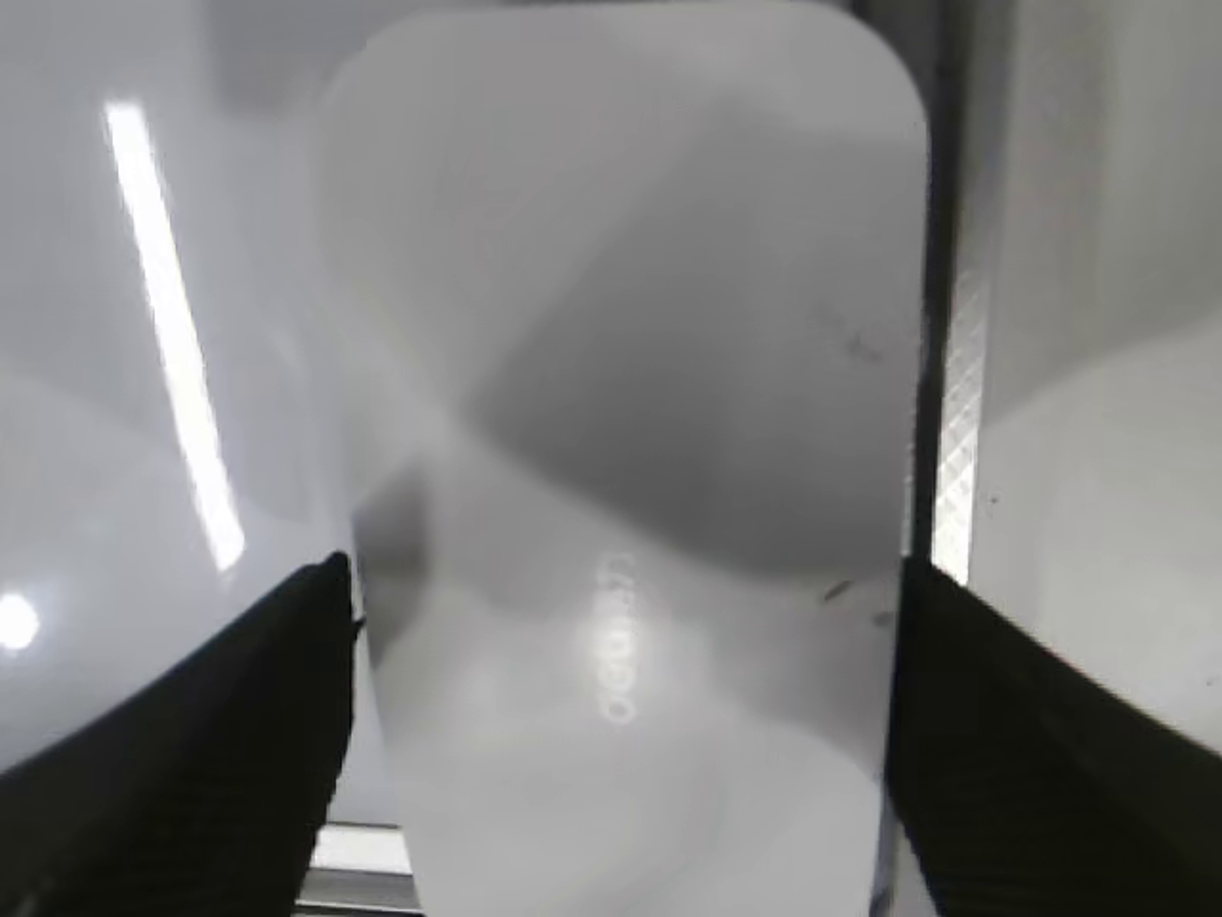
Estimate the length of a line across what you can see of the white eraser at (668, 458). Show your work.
Real size ~ 5.9 cm
Endpoints: (352, 458), (911, 458)
Size in the image = 911 - 352 = 559 px
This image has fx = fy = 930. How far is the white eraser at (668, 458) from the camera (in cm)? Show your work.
Distance = focal length * real size / size in the image = 930 * 5.9 / 559 = 9.8 cm
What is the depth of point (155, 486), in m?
0.15
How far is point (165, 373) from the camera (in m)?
0.14
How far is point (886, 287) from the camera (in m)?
0.09
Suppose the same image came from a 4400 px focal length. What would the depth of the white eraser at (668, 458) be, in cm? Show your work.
Distance = focal length * real size / size in the image = 4400 * 5.9 / 559 = 46.4 cm
